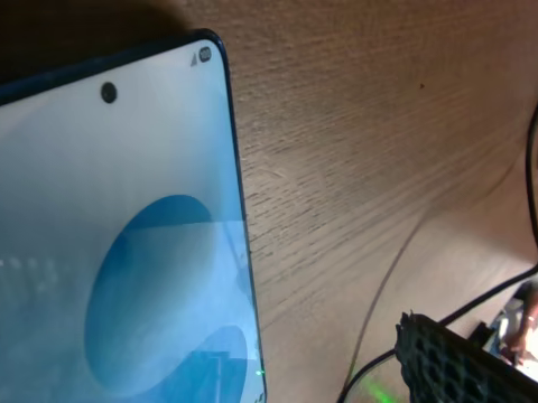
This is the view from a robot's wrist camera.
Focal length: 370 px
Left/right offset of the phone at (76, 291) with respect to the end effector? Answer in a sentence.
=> Lining my fingers up with the phone at (76, 291) takes a sideways move of 3.7 centimetres left.
